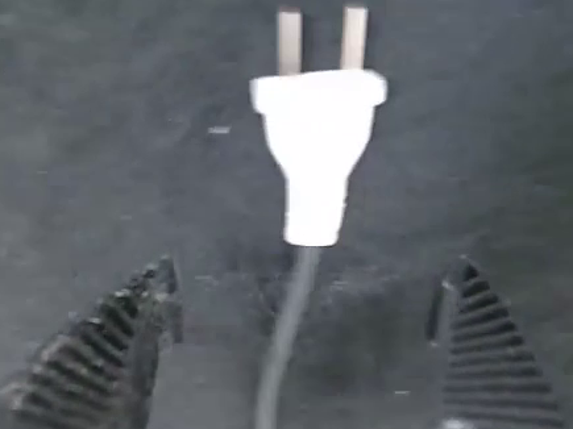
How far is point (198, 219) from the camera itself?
0.459 ft

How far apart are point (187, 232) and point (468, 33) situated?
0.076 m

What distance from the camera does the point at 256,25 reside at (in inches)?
4.86

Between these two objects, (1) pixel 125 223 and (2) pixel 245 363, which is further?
(2) pixel 245 363

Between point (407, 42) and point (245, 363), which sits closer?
point (407, 42)

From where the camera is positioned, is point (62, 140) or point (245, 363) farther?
point (245, 363)

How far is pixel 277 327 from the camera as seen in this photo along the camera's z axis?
0.508 feet

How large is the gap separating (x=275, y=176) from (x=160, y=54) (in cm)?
3.8

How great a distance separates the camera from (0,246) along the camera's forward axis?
0.137 meters

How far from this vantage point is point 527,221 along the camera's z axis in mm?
151

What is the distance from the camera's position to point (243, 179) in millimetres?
137

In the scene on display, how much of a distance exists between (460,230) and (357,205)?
2.6cm

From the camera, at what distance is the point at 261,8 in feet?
0.400

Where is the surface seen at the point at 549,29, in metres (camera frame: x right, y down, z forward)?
(0.055, -0.039, 0.131)

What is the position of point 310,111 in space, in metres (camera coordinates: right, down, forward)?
(0.005, -0.022, 0.125)

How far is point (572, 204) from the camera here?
0.150m

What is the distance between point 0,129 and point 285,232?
0.225ft

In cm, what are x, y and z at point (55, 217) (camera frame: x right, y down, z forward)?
(-5.4, 0.1, 13.5)

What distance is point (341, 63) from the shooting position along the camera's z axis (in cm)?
12.8

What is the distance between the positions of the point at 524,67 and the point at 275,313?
3.18 inches

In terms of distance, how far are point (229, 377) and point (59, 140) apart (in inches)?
3.01
